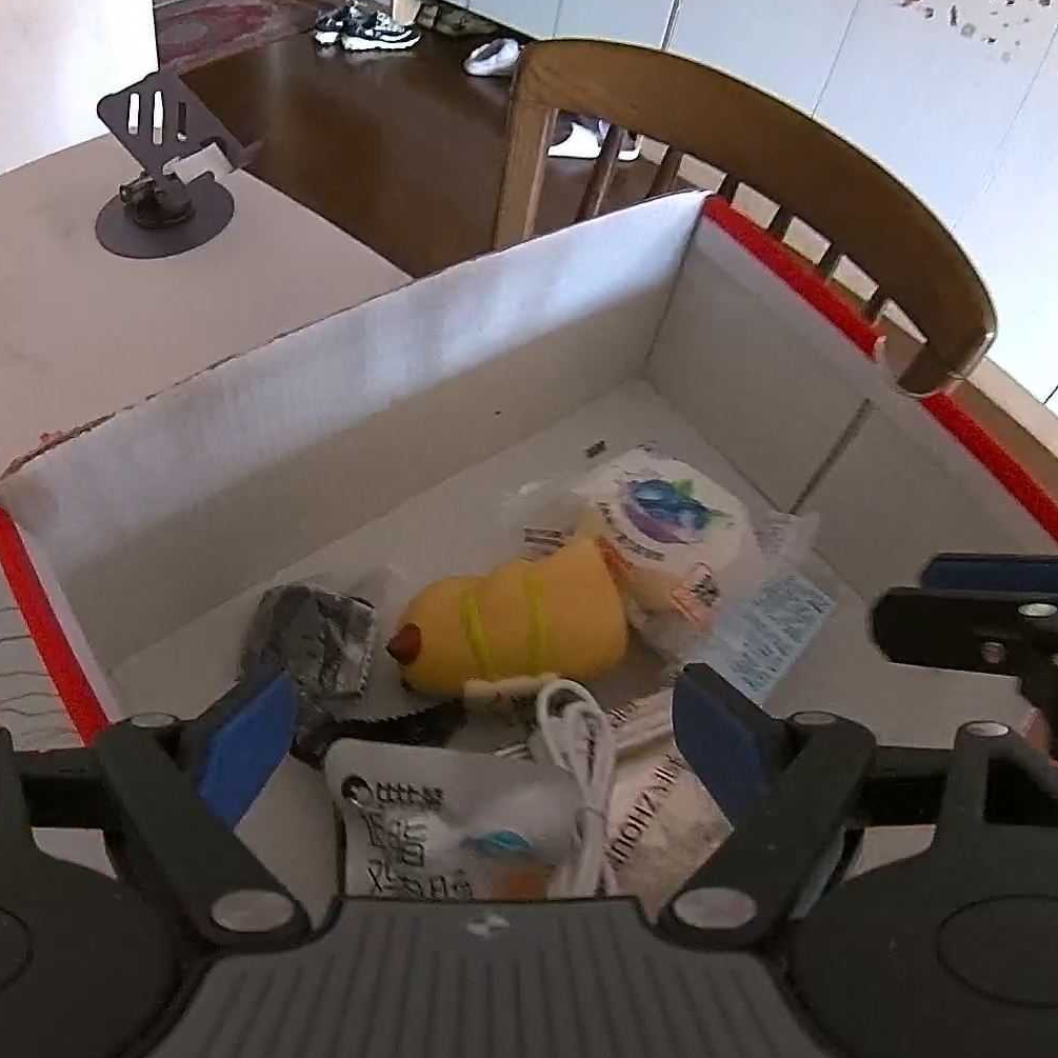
### If the arm must grab whichever item is horizontally nearer the right edge of the image, which does it take, the white sachet at [420, 821] or the round blueberry-print pack?
[1] the white sachet
[2] the round blueberry-print pack
[2] the round blueberry-print pack

### To slide the round blueberry-print pack away from the white sachet at [420, 821], which way should I push it, left or right, from the camera's view?
[1] left
[2] right
[2] right

### Would the round blueberry-print pack have a smaller row number than the white sachet at [420, 821] in an image array where row 0 is the top?
[1] yes
[2] no
[1] yes

### If the yellow plush toy is towed to the right on screen, is it being pulled toward the light-blue packet at [783, 621]?
[1] no
[2] yes
[2] yes

### Suppose the yellow plush toy stays put and the light-blue packet at [783, 621] is blown away from it. Would the light-blue packet at [783, 621] drift to the right in the photo?
[1] no
[2] yes
[2] yes

